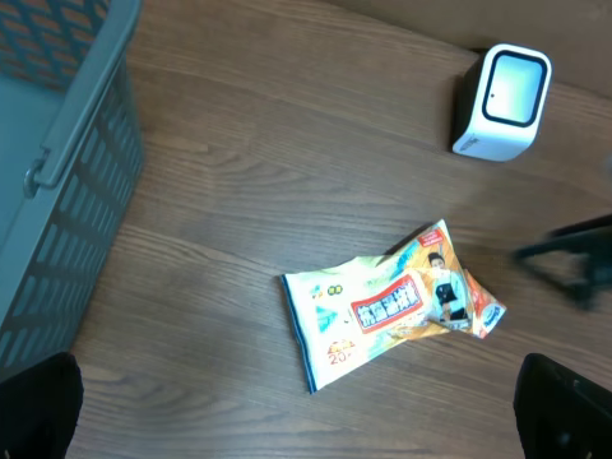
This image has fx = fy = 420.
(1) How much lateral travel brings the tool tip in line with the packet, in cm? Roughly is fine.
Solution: right by 9
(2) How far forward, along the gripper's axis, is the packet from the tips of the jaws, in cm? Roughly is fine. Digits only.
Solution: 32
